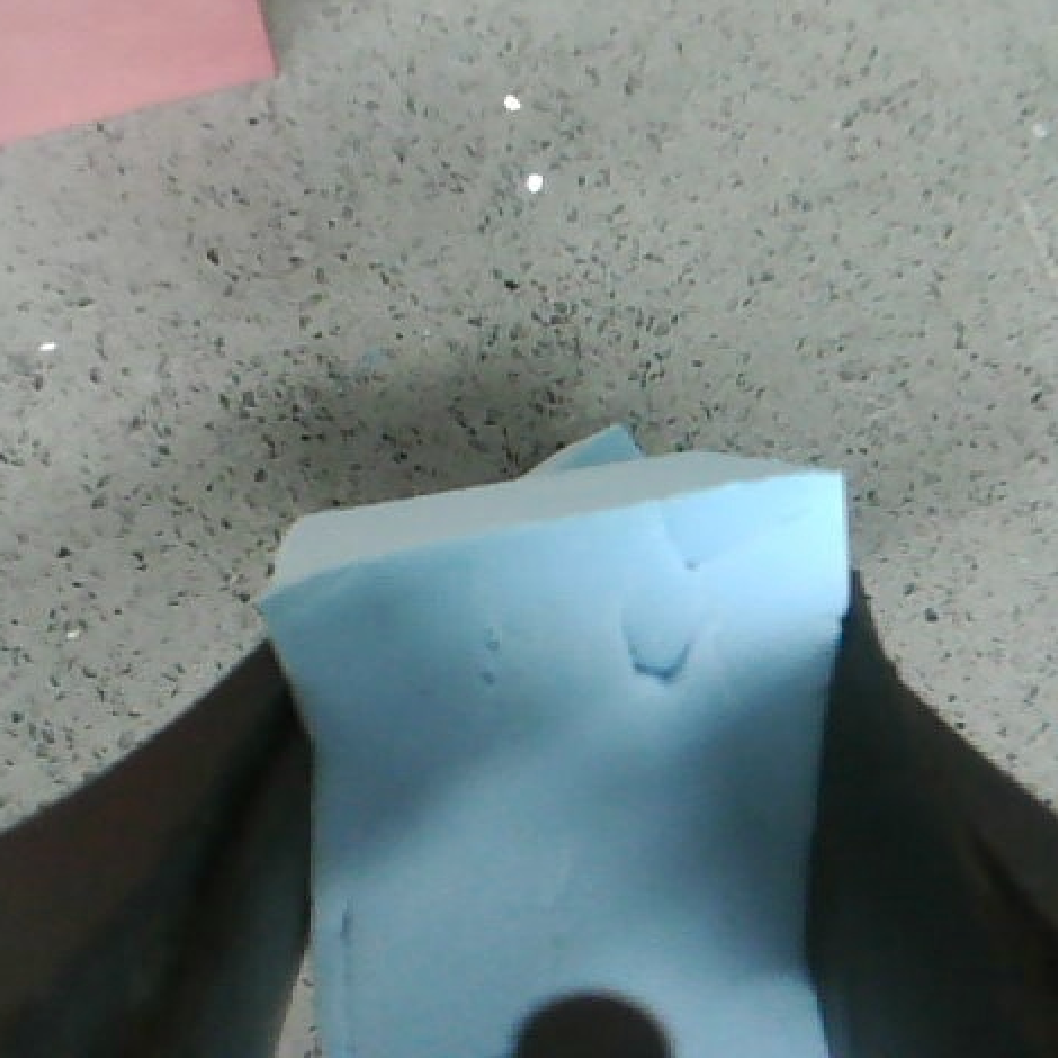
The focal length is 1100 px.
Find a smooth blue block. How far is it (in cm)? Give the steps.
Pixel: (559, 676)
Edges: (554, 467), (554, 998)
Apparent span = 998 - 467 = 531 px
True span ~ 5.5 cm
Distance = focal length * true span / apparent span = 1100 * 5.5 / 531 = 11.4 cm
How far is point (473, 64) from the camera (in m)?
0.24
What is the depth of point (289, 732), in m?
0.10
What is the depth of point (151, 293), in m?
0.23
